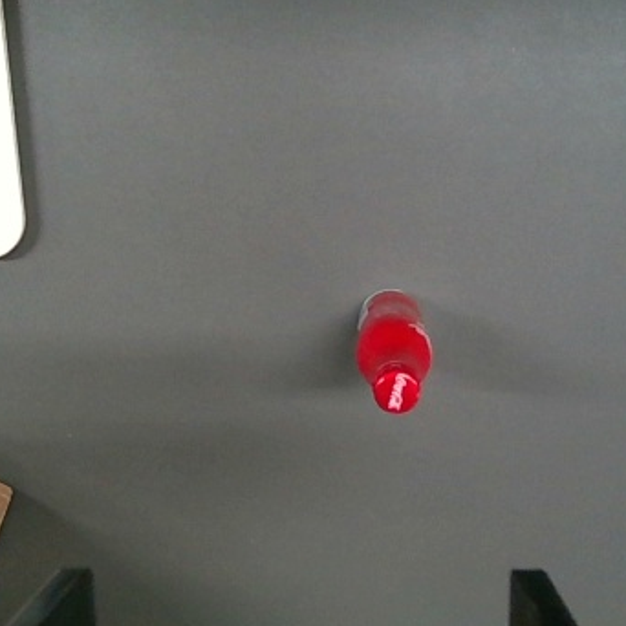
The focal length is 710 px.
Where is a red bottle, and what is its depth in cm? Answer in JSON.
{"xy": [392, 339], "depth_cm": 46.4}
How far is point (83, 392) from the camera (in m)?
0.626
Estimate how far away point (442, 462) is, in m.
0.631
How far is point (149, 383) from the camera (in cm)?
62.1
